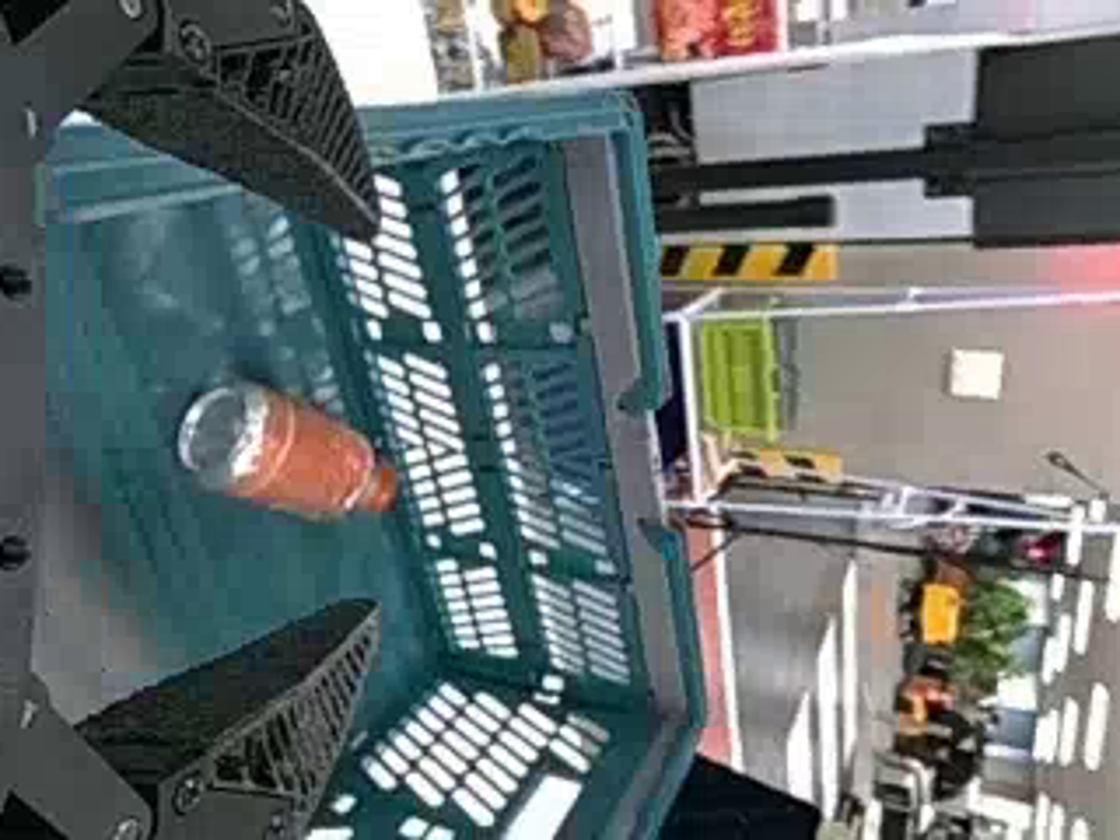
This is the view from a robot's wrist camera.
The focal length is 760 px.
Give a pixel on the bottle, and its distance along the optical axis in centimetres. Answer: <292, 456>, 42.5 centimeters
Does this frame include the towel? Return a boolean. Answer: False
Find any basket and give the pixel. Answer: <635, 421>
